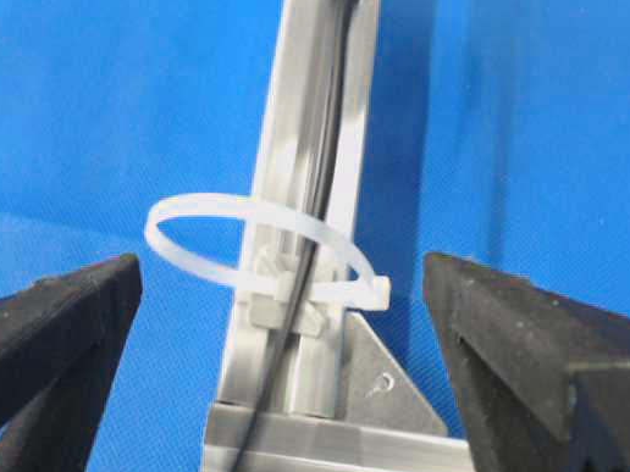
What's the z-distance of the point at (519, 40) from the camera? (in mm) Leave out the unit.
285

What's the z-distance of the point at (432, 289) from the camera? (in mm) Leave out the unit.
150

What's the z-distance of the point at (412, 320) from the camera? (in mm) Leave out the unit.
238

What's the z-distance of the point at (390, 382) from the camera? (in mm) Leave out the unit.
205

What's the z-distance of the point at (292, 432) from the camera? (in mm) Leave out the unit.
193

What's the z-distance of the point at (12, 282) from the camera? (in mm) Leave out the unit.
232

